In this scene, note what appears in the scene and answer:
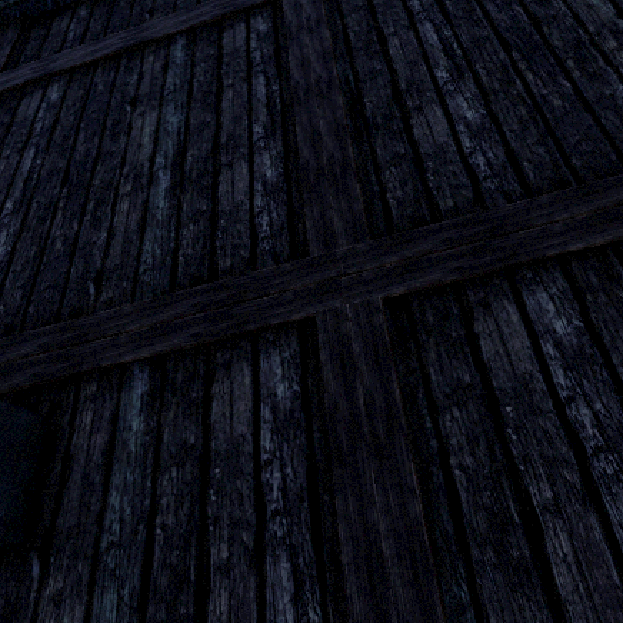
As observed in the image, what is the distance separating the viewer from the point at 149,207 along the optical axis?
2901 millimetres

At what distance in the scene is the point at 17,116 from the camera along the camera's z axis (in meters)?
4.01

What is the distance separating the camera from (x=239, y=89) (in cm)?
325

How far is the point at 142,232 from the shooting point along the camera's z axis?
9.30 feet

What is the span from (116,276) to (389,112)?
183cm

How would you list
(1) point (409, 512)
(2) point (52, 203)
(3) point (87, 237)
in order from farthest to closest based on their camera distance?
(2) point (52, 203) > (3) point (87, 237) > (1) point (409, 512)

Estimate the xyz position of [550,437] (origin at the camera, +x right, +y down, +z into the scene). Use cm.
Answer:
(86, 45, 155)

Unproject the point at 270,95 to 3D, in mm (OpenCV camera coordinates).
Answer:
(-254, -1453, 3099)

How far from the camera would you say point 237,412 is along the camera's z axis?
203 cm

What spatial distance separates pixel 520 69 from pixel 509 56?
16 centimetres

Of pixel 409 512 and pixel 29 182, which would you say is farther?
pixel 29 182

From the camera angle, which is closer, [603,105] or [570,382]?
[570,382]

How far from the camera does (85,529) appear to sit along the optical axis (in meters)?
2.00

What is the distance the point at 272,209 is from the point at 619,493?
2.05 meters

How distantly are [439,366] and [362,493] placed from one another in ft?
1.88

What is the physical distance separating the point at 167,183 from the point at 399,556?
247 cm

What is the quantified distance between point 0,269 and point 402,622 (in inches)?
117

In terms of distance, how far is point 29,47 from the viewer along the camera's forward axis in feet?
15.2

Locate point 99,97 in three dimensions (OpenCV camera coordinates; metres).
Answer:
(-1.62, -1.67, 3.77)

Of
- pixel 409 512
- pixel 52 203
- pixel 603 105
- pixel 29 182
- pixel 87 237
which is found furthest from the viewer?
pixel 29 182

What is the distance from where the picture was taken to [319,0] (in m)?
3.45

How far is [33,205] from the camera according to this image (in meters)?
3.29

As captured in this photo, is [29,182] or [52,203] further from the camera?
[29,182]
